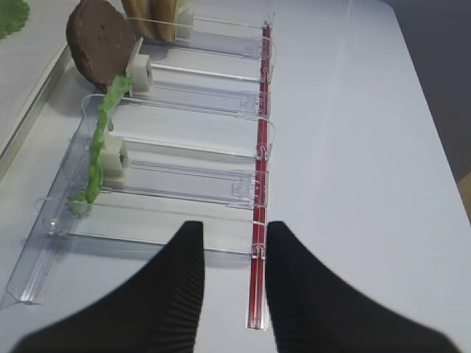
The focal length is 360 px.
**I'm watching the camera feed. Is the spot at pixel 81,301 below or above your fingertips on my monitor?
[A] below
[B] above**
A

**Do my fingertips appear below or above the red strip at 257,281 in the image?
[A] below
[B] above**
B

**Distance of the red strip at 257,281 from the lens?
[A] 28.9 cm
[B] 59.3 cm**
A

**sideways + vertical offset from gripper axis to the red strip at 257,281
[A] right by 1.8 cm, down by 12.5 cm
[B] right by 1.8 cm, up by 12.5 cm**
A

